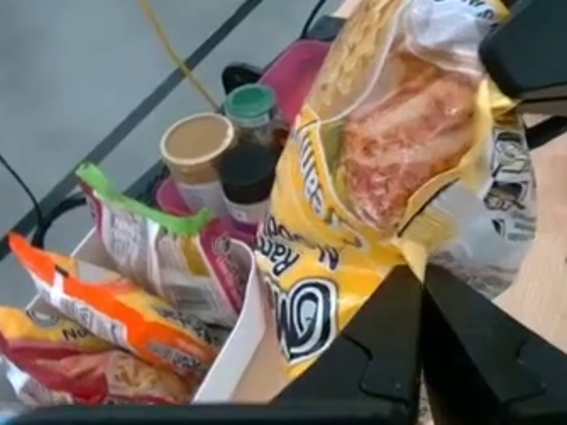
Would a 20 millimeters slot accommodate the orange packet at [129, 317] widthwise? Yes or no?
No
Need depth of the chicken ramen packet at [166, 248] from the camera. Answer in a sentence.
The depth is 352 millimeters.
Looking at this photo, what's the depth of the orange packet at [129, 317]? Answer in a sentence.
I'd estimate 313 millimeters.
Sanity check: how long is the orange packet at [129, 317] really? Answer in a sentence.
It's about 148 millimeters long.
